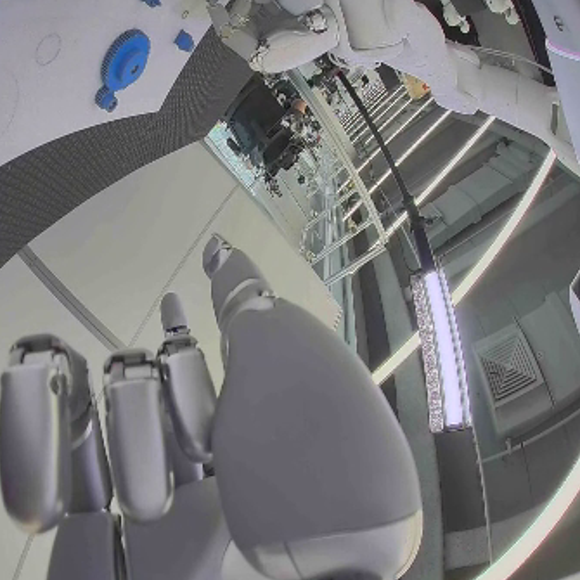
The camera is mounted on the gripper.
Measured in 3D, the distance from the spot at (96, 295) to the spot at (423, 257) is 113.9 cm.
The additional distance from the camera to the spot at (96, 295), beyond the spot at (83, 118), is 51.4 cm.
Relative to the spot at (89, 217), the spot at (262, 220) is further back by 75.4 cm.
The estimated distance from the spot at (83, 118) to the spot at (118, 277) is 77.6 cm.
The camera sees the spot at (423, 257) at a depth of 68.6 cm.
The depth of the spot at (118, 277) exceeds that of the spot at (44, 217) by 58.7 cm.
